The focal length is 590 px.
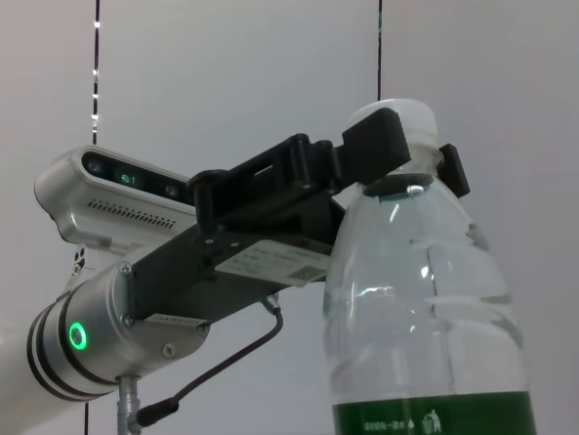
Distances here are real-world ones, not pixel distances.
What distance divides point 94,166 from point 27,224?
54.5cm

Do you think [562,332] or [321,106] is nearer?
[562,332]

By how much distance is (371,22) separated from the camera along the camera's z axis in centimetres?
87.2

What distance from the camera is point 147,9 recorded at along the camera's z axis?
76.9 cm

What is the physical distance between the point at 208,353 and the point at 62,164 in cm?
59.4

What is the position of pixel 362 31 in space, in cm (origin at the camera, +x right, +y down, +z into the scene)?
(10.7, -27.2, 86.7)

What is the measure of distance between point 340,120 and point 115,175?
0.65 metres

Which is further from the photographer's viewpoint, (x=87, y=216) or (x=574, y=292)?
(x=574, y=292)

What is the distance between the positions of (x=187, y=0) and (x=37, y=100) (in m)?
0.23

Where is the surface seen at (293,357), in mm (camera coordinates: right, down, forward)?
(5, 193, 819)

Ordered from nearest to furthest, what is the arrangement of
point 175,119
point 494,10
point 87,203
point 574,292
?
1. point 87,203
2. point 574,292
3. point 494,10
4. point 175,119

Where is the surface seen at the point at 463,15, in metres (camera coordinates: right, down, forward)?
(0.207, -0.241, 0.707)

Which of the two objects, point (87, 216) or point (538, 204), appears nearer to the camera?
point (87, 216)

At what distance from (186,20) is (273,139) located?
193mm

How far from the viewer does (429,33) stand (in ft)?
2.53

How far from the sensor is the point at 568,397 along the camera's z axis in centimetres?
54.4

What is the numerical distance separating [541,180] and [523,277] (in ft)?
0.32

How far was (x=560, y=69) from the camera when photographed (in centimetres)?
56.6

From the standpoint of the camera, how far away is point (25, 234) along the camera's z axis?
710 millimetres

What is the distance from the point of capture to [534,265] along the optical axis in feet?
1.93

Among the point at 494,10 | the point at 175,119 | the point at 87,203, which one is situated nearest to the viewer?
the point at 87,203

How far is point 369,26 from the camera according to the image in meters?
0.87

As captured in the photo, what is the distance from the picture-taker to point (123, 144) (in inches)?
29.67
